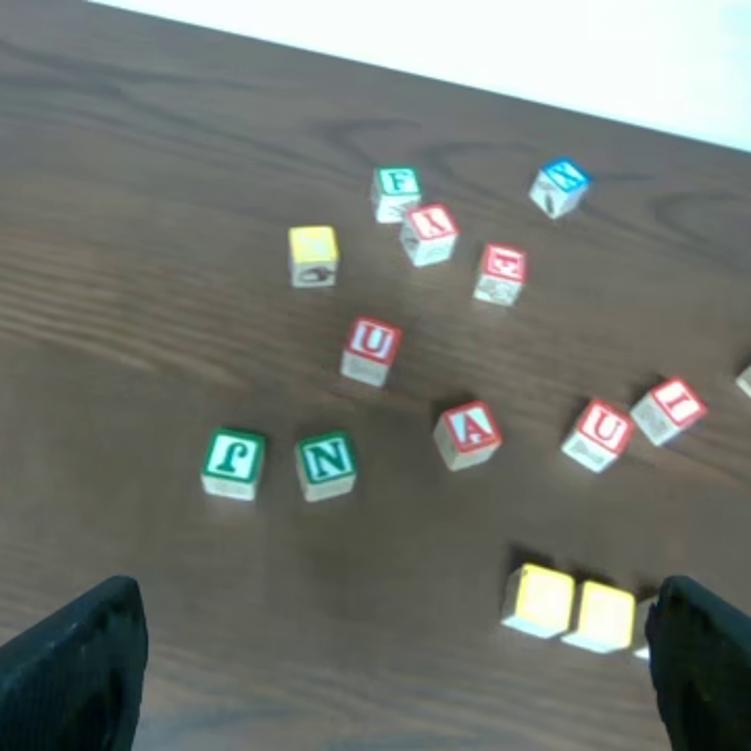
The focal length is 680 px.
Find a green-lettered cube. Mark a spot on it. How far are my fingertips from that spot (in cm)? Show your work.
Where the fingertips would meet: pixel (386, 615), depth ≈ 9.5 cm
Green-lettered cube: pixel (326, 455), depth ≈ 39.6 cm
Ahead = object depth − fingertip depth = 39.6 − 9.5 = 30.1 cm
Right of the fingertips ≈ -3.8 cm
Down from the fingertips ≈ 1.3 cm
Straight-line distance = √(ahead² + right² + down²) = √(30.1² + (-3.8)² + 1.3²) = 30.4 cm
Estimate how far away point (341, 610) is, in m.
0.385
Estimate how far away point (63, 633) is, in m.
0.076
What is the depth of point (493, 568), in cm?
41.0
